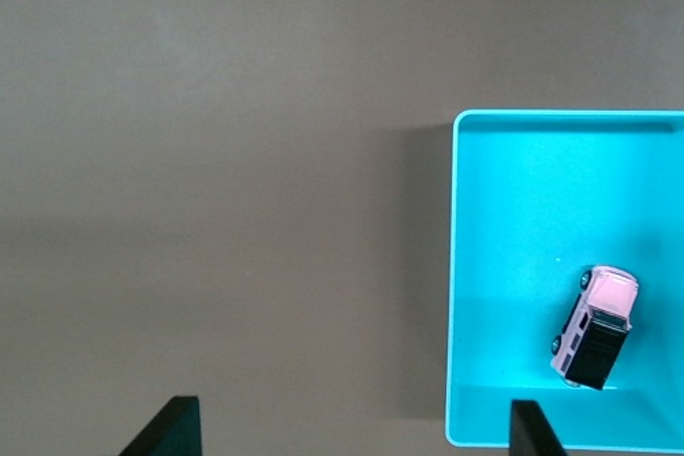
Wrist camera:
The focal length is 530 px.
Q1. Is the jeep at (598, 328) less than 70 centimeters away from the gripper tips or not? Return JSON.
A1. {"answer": true}

